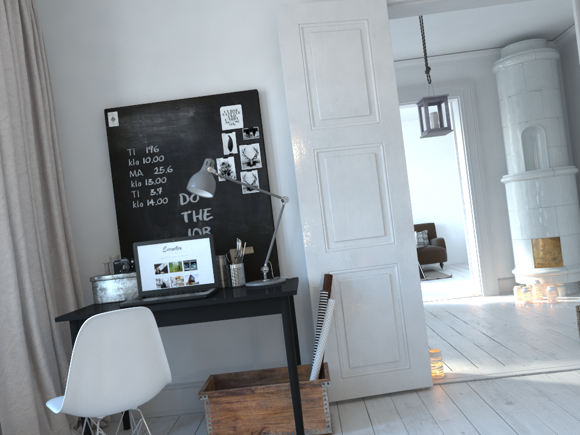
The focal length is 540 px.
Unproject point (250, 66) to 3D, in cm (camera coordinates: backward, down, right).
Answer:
(-330, -93, -24)

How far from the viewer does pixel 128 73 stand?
333 cm

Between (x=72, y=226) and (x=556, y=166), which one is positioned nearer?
(x=72, y=226)

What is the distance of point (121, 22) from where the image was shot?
3335 mm

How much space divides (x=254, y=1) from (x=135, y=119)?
103 centimetres

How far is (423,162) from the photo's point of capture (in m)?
10.2

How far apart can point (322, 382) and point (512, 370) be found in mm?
1391

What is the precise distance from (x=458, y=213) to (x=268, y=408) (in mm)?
8287

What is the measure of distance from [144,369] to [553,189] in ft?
16.1

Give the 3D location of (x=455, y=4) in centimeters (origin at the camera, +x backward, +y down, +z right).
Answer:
(-338, -133, 103)

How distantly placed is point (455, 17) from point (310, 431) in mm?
4031

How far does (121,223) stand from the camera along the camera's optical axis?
3.26 metres

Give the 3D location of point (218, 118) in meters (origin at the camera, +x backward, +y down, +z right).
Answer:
(-3.25, -0.60, -0.43)

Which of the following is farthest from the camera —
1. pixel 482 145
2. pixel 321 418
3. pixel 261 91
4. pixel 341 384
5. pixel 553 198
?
pixel 482 145

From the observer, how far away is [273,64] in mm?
3301

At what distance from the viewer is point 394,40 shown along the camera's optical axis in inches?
215

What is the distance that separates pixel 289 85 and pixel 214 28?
0.65m

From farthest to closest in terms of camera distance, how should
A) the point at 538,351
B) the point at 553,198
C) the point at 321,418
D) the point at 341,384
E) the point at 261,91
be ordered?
the point at 553,198
the point at 538,351
the point at 261,91
the point at 341,384
the point at 321,418

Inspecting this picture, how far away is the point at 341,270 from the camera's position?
10.3 feet

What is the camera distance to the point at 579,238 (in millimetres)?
5662

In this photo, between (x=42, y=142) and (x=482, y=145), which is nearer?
(x=42, y=142)

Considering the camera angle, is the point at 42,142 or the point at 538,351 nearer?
the point at 42,142

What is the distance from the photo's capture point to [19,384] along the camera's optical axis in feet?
8.26
